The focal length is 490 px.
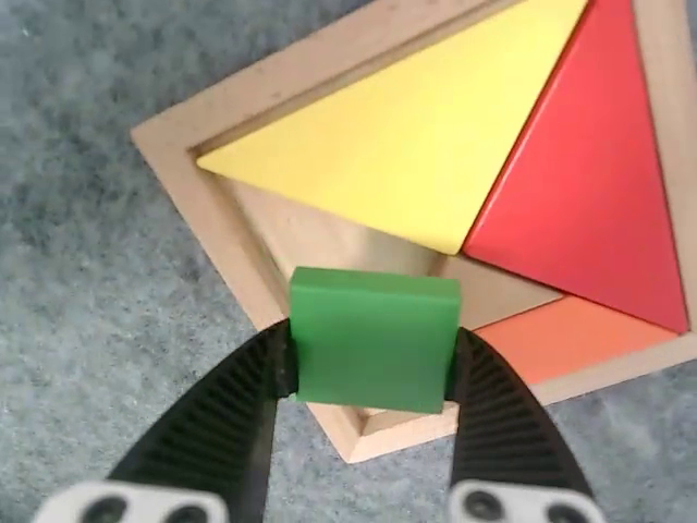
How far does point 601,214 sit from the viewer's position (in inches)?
4.90

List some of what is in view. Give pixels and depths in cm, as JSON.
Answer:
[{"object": "tray", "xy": [197, 208], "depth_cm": 12.6}]

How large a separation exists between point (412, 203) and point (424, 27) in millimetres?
39

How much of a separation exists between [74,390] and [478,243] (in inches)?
5.44

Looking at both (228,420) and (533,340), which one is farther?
(533,340)

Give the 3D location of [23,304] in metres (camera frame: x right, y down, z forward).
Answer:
(-0.102, 0.013, 0.148)

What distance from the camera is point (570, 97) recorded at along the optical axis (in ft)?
0.368

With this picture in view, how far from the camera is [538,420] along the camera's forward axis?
0.305 feet

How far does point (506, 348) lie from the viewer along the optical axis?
0.143 meters

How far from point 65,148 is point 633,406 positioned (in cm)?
18.9

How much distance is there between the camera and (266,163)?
118mm

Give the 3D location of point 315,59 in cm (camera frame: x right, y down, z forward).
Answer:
(-1.0, -4.5, 10.9)

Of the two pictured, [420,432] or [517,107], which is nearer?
[517,107]

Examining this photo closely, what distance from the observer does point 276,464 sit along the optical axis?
17.9cm

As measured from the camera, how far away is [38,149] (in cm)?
12.8

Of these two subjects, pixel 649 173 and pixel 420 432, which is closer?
pixel 649 173

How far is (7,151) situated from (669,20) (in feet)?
0.533

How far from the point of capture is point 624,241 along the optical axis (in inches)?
5.04
